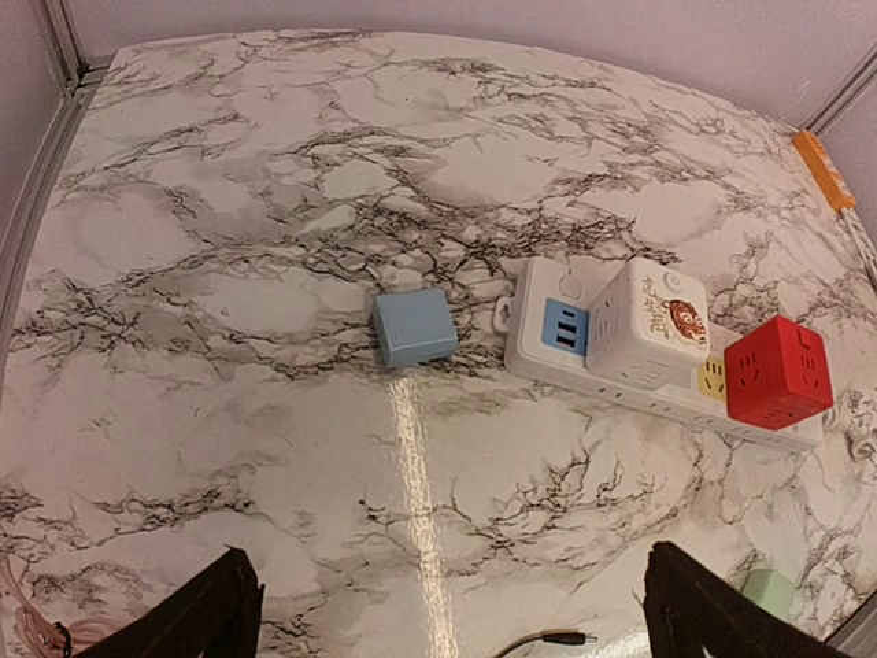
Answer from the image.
### Would at least one of these be false in the camera view: 'the power strip at (546, 343) is left of the gripper', 'the gripper is right of the power strip at (546, 343)'?
A) no
B) yes
B

### In the camera's image, would moving the red cube at (777, 363) straight to the left head it toward the power strip at (546, 343)?
A) yes
B) no
A

### If the gripper slid straight sideways into the red cube at (777, 363), which side of the red cube at (777, 363), as the camera sees it, would take the hit, right or left?
A) right
B) left
B

